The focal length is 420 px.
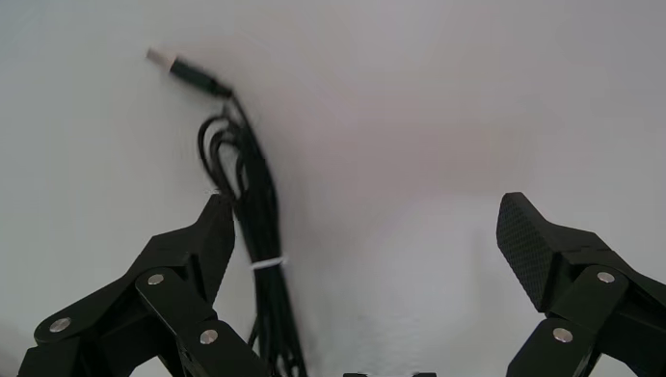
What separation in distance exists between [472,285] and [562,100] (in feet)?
0.31

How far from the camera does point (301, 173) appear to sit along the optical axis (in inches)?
8.11

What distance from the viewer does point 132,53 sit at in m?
0.21

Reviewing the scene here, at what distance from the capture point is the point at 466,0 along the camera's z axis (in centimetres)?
19.3

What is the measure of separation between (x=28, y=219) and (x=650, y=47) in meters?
0.32

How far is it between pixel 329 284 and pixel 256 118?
3.52 inches

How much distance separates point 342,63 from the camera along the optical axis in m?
0.20

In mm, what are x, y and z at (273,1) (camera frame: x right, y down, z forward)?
(-29, -91, 202)

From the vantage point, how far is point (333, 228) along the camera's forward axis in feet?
0.68

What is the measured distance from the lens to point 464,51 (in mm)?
195

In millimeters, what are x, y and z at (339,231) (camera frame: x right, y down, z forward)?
(3, 21, 205)

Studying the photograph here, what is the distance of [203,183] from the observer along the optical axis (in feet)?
0.69

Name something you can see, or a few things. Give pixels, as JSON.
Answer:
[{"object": "cord", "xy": [254, 204]}]

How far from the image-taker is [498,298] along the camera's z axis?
0.20m

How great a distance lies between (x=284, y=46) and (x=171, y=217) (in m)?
0.10
